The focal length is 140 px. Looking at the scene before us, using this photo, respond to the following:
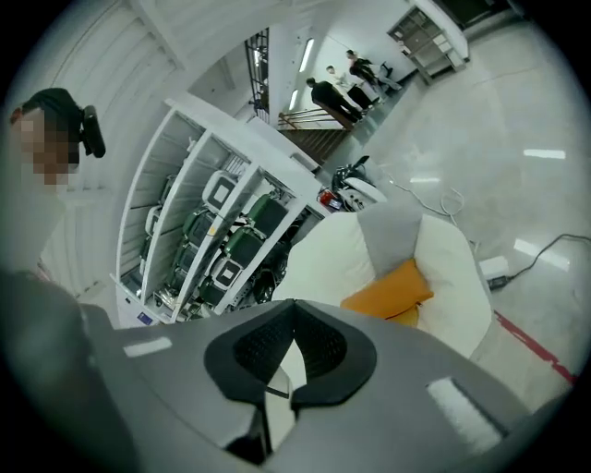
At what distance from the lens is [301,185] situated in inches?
53.68

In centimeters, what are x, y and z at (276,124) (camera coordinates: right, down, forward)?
(-83.9, -472.0, 516.5)

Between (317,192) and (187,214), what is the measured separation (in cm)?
138.7

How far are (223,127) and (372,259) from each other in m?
1.622

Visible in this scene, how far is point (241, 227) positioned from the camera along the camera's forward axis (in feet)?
3.657

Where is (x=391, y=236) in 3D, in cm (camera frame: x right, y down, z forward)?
(37.4, 1.8, 47.8)

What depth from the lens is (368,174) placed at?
1.327 meters

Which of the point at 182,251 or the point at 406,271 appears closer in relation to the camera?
the point at 406,271

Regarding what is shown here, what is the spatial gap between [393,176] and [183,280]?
241.2 centimetres

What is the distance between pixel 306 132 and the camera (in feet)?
14.045

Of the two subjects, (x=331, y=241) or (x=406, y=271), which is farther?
(x=331, y=241)

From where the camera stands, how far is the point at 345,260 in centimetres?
61.7

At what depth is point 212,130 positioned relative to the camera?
751mm

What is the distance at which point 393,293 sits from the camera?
0.358 m

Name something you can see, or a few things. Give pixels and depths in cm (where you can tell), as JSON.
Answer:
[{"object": "pillow", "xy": [388, 287], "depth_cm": 38.7}, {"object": "seat", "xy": [448, 263]}]

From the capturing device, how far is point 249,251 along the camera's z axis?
1116mm

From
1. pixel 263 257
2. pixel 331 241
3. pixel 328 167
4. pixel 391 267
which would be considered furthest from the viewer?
pixel 328 167

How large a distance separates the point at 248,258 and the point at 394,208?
105.8cm
